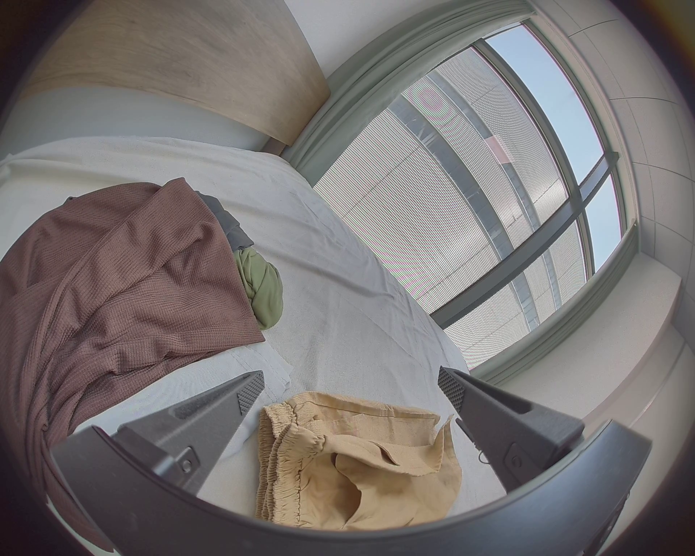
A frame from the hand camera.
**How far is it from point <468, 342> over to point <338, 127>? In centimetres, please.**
184.3

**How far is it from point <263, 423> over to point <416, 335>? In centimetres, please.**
71.4

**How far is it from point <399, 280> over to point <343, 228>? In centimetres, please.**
59.6

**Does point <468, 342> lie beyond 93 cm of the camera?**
yes

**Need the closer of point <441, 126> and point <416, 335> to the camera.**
point <416, 335>

